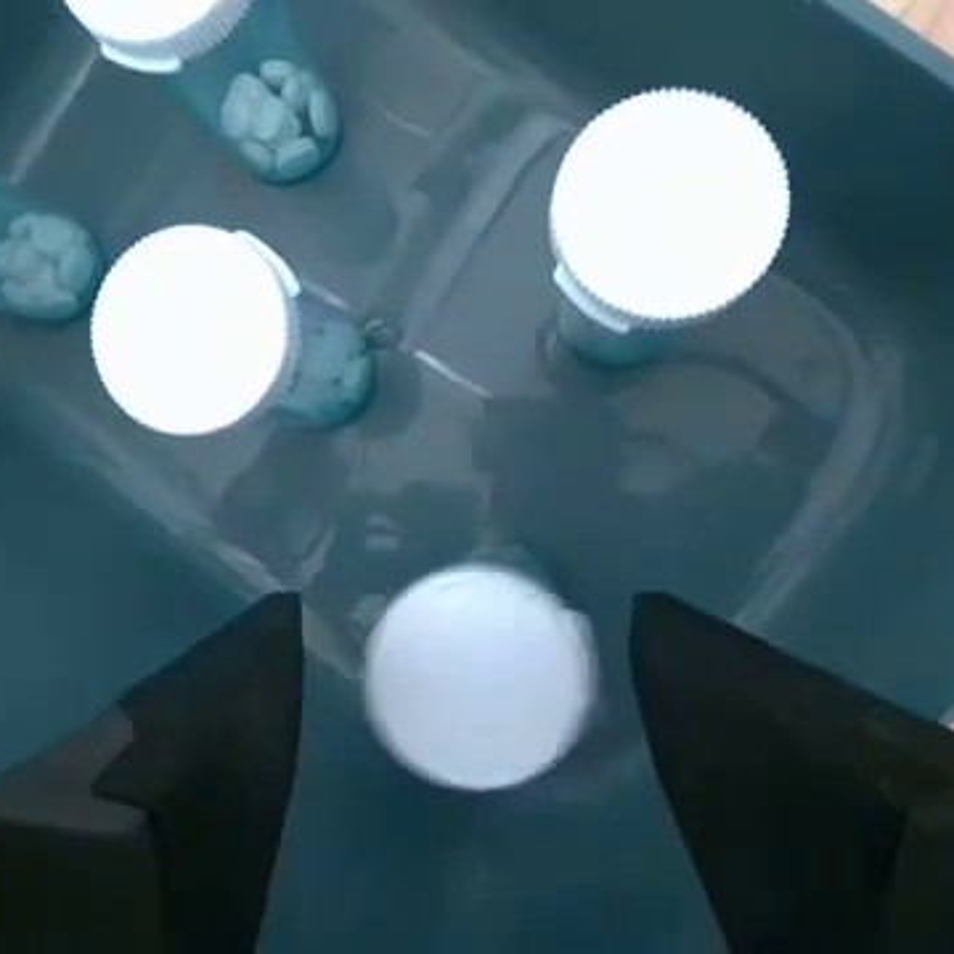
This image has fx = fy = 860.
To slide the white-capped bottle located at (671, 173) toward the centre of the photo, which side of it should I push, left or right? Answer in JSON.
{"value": "right"}

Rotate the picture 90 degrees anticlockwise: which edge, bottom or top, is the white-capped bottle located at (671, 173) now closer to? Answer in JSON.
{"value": "top"}

